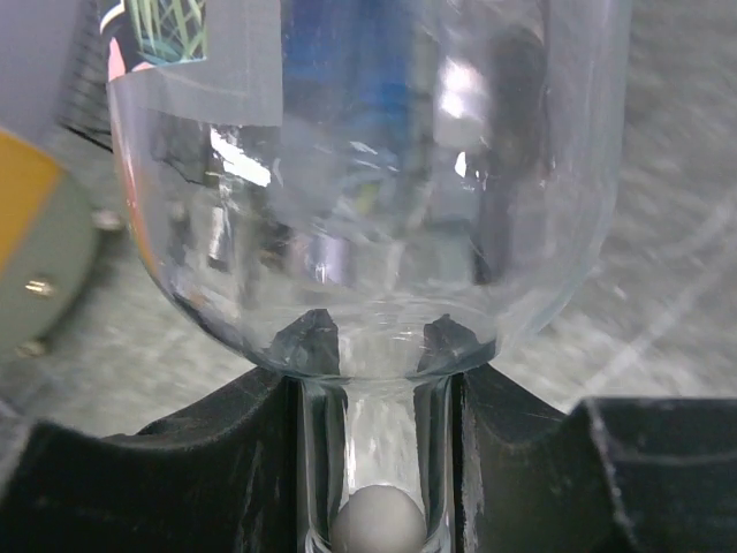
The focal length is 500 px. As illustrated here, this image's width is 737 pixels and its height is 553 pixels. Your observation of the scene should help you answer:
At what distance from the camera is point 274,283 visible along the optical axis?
8.2 centimetres

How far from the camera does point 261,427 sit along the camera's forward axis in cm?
8.0

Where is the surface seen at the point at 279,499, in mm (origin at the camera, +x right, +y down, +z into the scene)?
(-16, 39, 89)

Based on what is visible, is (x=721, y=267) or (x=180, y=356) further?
(x=180, y=356)

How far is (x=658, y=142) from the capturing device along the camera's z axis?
35.7 cm

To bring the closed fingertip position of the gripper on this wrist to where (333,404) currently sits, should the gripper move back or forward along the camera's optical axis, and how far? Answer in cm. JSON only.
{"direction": "back", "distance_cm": 5.2}

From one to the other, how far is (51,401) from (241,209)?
0.56 m

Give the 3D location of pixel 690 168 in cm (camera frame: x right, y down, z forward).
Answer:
(23.4, -7.8, 34.4)

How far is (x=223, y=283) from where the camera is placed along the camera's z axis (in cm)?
8.3

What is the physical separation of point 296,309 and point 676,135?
0.38 m

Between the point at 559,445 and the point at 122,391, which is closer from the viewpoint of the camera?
the point at 559,445

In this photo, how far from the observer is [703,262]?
327 millimetres

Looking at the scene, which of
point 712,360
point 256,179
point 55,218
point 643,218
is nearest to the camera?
point 256,179

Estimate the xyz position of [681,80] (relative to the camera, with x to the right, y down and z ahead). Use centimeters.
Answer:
(23.8, -15.0, 36.1)

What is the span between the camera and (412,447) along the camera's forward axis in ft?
0.31

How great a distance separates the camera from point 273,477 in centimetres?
8.5

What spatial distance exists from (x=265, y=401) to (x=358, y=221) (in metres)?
0.04

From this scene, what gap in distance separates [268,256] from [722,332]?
1.129ft

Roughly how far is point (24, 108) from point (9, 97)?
0.065 ft

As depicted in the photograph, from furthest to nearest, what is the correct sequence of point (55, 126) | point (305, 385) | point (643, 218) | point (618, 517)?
1. point (55, 126)
2. point (643, 218)
3. point (305, 385)
4. point (618, 517)

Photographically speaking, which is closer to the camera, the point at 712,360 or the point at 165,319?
the point at 712,360

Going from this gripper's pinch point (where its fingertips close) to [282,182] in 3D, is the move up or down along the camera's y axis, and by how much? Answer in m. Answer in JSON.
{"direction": "up", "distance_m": 0.032}

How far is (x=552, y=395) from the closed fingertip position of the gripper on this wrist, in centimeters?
24.3

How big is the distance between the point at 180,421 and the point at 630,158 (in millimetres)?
379

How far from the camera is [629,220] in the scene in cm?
35.2

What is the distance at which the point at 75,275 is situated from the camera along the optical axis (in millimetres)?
520

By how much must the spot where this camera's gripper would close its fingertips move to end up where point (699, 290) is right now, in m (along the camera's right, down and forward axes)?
(0.221, -0.008, 0.175)
